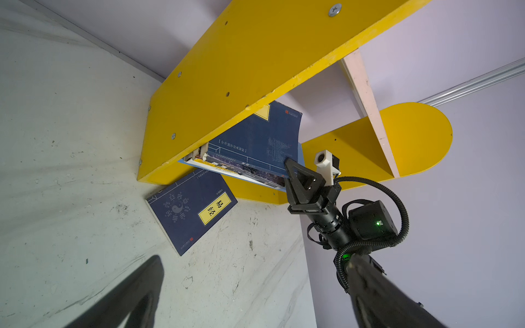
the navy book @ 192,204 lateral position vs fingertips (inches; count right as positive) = -5.8
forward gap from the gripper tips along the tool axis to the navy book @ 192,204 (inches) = 11.1
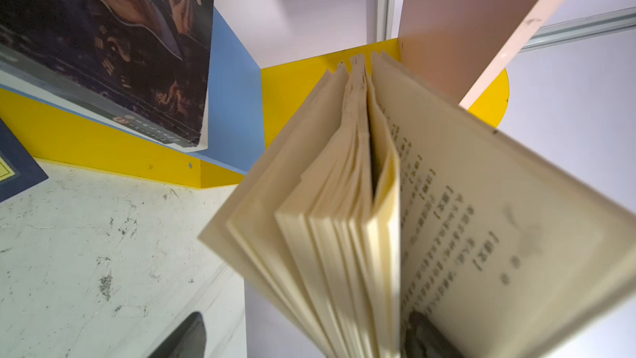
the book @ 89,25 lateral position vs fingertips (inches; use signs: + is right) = -3.6
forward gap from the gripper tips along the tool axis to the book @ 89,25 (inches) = 2.6
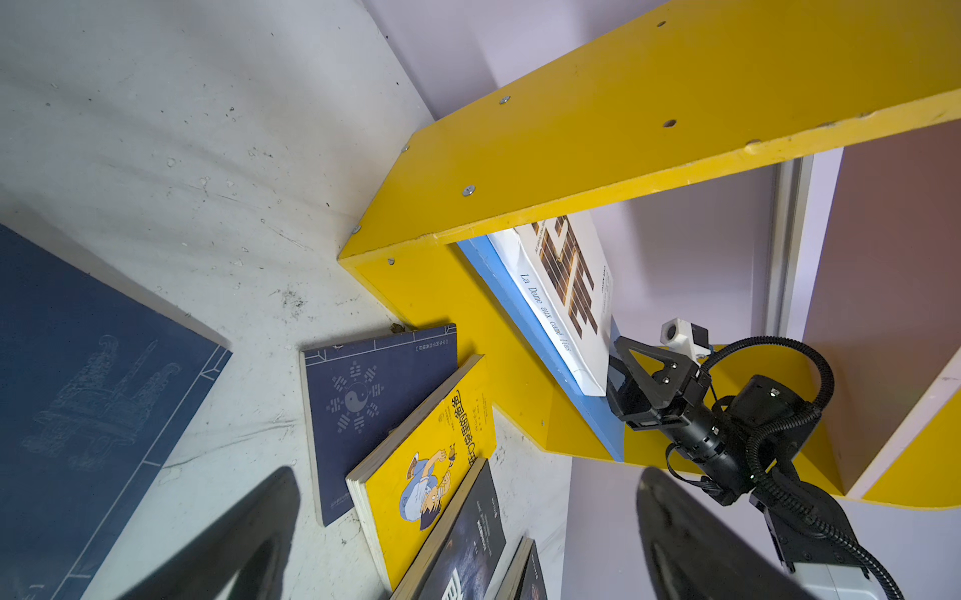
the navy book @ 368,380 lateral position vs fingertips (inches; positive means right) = -3.7
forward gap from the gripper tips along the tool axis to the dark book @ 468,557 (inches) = 6.5
